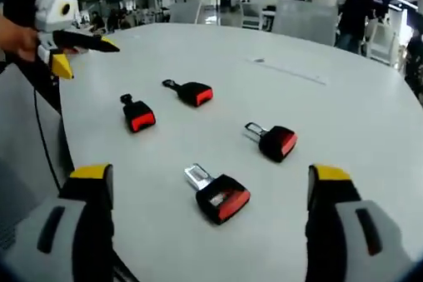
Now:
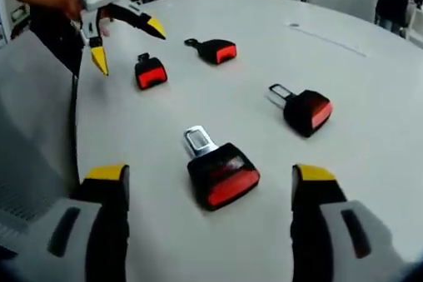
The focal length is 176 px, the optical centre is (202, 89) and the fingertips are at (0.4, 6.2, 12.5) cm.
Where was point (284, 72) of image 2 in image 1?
[254, 110]
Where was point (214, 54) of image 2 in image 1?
[194, 97]
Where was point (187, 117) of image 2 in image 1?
[181, 156]
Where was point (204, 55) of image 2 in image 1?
[183, 96]
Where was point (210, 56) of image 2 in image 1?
[190, 99]
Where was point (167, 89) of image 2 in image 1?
[157, 131]
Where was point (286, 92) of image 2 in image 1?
[259, 129]
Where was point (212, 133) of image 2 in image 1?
[206, 168]
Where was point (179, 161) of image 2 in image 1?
[185, 193]
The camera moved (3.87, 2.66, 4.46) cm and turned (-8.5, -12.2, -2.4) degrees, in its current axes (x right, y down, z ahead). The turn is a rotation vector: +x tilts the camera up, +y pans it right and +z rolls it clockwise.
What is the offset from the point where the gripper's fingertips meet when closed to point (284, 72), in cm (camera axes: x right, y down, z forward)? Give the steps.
In image 1: (254, 110)
Lens distortion: too large to triangulate
Depth ≈ 26.9 cm
Right of the camera ≈ 13.5 cm
Down from the camera ≈ -2.8 cm
From the fingertips = (right, down, depth) − fingertips = (13.5, -2.8, 26.9) − (0.4, 6.2, 12.5) = (13.1, -9.0, 14.4) cm
Between the fingers? no
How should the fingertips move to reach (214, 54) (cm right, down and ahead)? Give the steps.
In image 1: (194, 97)
Lens distortion: small
With the camera's turn undone = (194, 97) rotated by (8.5, 12.2, 2.4) degrees = (232, 71)
Parallax in x = 232 − 214 = 18 px
Pixels from centre = 232 − 202 = 30 px
Depth = (focal length × move right − pixels from centre × move ahead) / parallax = (176 × 3.87 − 30 × 4.46) / 18 = (681.12 − 133.8) / 18 = 547.32 / 18 = 30.4 cm
Right of the camera ≈ 2.1 cm
Down from the camera ≈ -6.2 cm
From the fingertips = (right, down, depth) − fingertips = (2.1, -6.2, 30.4) − (0.4, 6.2, 12.5) = (1.7, -12.4, 17.9) cm
Between the fingers? no
